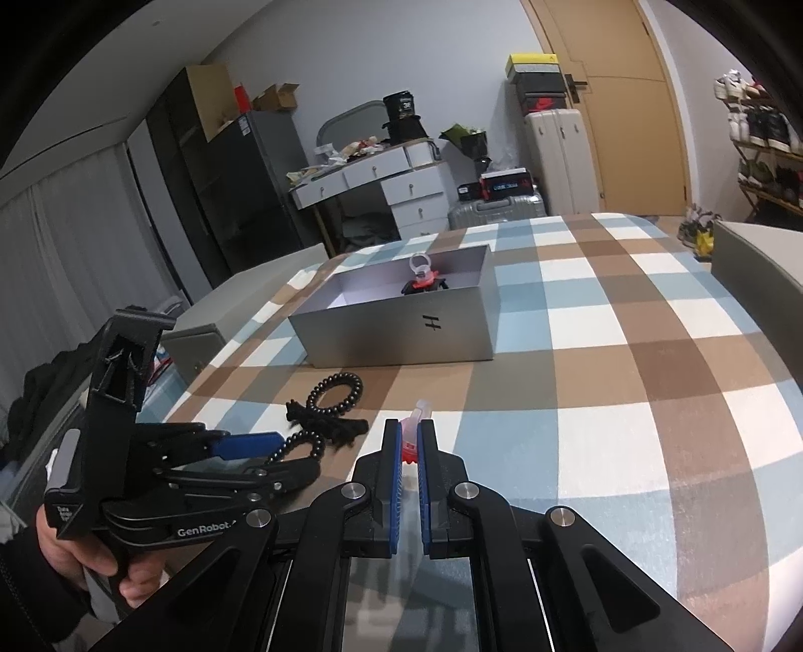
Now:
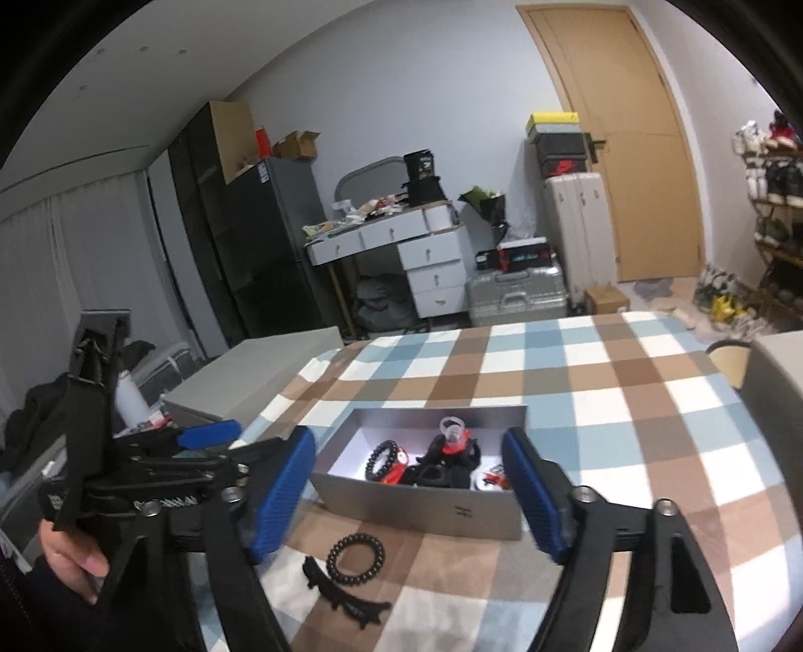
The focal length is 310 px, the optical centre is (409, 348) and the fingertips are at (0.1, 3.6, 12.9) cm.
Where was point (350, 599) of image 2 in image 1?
[327, 423]
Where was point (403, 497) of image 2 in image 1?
[376, 318]
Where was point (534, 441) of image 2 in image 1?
[503, 293]
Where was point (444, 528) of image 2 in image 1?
[419, 356]
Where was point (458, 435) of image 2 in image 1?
[426, 270]
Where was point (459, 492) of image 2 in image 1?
[425, 295]
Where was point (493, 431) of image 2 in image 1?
[460, 274]
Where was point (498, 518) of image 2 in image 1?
[467, 330]
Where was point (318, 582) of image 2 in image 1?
[298, 417]
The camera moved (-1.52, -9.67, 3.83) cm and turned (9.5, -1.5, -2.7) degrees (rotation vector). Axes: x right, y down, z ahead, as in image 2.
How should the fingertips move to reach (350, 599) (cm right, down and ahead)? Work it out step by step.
In image 1: (327, 423)
Lens distortion: too large to triangulate
Estimated depth ≈ 17.1 cm
Right of the camera ≈ -4.4 cm
Down from the camera ≈ 18.6 cm
From the fingertips = (right, down, depth) - fingertips = (-4.4, 18.6, 17.1) - (0.1, 3.6, 12.9) = (-4.5, 15.0, 4.2) cm
Would closing now pinch that exact spot? no
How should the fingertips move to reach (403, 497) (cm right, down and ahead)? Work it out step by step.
In image 1: (376, 318)
Lens distortion: too large to triangulate
Estimated depth ≈ 21.2 cm
Right of the camera ≈ -0.4 cm
Down from the camera ≈ 11.1 cm
From the fingertips = (right, down, depth) - fingertips = (-0.4, 11.1, 21.2) - (0.1, 3.6, 12.9) = (-0.5, 7.5, 8.3) cm
Would closing now pinch that exact spot? no
